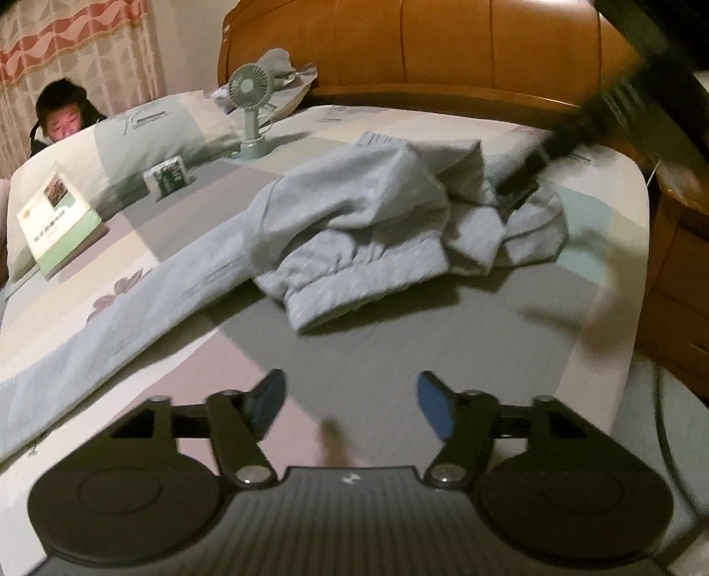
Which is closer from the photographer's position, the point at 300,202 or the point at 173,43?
the point at 300,202

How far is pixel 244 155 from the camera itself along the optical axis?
2.032 ft

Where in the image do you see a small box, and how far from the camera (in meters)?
(169, 177), 0.538 meters

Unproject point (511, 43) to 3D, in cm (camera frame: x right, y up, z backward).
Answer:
(35.1, 56.1, -49.4)

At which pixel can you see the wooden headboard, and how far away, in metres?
(443, 44), 0.606 metres

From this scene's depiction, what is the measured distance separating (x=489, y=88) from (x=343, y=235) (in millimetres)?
656

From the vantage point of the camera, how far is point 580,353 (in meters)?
0.193

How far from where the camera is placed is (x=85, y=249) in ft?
1.549

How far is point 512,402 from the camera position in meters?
0.179

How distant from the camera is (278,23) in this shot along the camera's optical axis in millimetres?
915

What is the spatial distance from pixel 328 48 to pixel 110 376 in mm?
1081

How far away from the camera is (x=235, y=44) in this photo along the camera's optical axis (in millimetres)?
1139

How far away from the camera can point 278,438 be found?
185mm

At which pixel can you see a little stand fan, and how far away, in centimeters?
[253,111], 57.9 centimeters

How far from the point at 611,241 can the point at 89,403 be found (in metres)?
0.542

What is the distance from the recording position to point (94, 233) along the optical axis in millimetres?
485

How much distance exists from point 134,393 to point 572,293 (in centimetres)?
37.2

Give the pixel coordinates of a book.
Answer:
(58, 222)

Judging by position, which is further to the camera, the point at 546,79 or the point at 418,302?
the point at 546,79

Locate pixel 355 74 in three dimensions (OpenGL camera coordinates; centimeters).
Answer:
(1.5, 68.3, -83.7)

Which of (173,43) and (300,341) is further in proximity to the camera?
(173,43)
